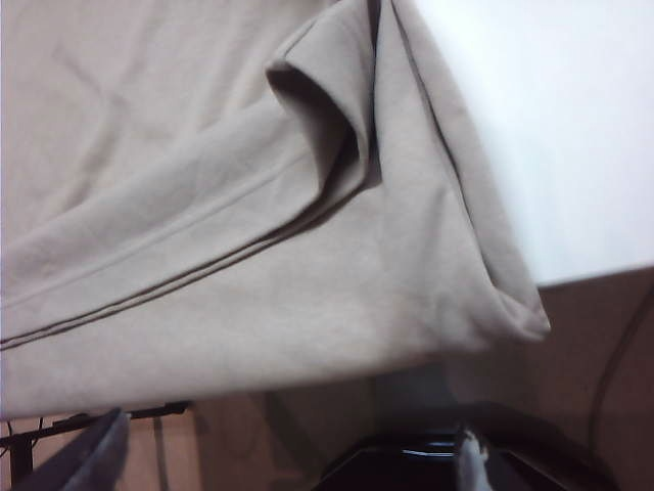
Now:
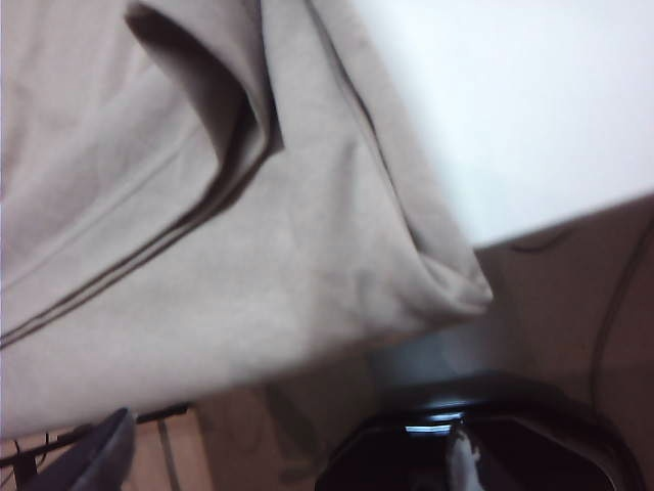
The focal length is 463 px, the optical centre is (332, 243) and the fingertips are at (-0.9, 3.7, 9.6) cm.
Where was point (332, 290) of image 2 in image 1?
[415, 308]
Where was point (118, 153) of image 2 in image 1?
[217, 171]
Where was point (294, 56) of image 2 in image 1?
[401, 116]
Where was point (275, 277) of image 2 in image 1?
[356, 292]
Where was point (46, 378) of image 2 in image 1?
[116, 360]
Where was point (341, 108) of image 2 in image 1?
[436, 161]
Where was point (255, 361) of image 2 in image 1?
[330, 361]
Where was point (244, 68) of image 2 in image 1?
[360, 121]
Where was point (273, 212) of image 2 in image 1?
[360, 236]
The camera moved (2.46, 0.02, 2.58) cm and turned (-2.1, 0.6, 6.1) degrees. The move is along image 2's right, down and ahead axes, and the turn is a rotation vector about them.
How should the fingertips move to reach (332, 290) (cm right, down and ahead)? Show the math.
Match in image 1: (415, 308)
Lens distortion: small
Without the rotation = (415, 308) rotated by (2.1, -0.6, -6.1) degrees = (415, 282)
Disparity in x = 415 − 332 = 83 px
Pixels from centre = 415 − 332 = 83 px
Depth = (focal length × move right − pixels from centre × move ahead) / disparity = (463 × 2.46 − 83 × 2.58) / 83 = (1138.98 − 214.14) / 83 = 924.84 / 83 = 11.1 cm
Right of the camera = (x − centre x) × depth / focal length = (332 − 332) × 11.1 / 463 = 0.0 cm
Down from the camera = (y − centre y) × depth / focal length = (290 − 243) × 11.1 / 463 = 1.1 cm
Offset = (right, down, depth) − fingertips = (0.0, 1.1, 11.1) − (-0.9, 3.7, 9.6) = (0.9, -2.6, 1.5) cm
Between the fingers? no
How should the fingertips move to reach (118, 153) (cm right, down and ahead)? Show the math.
Match in image 1: (217, 171)
Lens distortion: small
Without the rotation = (217, 171) rotated by (2.1, -0.6, -6.1) degrees = (203, 166)
Disparity in x = 203 − 118 = 85 px
Pixels from centre = 203 − 332 = -129 px
Depth = (focal length × move right − pixels from centre × move ahead) / disparity = (463 × 2.46 − (-129) × 2.58) / 85 = (1138.98 − (-332.82)) / 85 = 1471.8 / 85 = 17.3 cm
Right of the camera = (x − centre x) × depth / focal length = (118 − 332) × 17.3 / 463 = -8.0 cm
Down from the camera = (y − centre y) × depth / focal length = (153 − 243) × 17.3 / 463 = -3.4 cm
Offset = (right, down, depth) − fingertips = (-8.0, -3.4, 17.3) − (-0.9, 3.7, 9.6) = (-7.1, -7.1, 7.7) cm
Between the fingers? no
